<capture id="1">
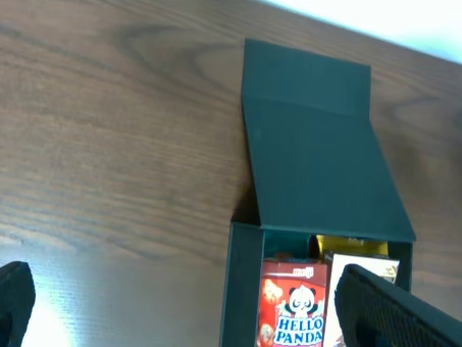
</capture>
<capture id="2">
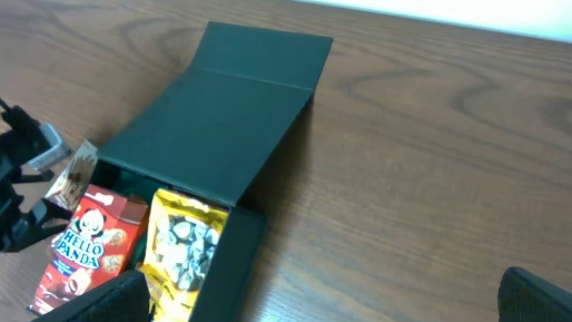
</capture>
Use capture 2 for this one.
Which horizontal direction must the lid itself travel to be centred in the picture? right
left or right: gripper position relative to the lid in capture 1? left
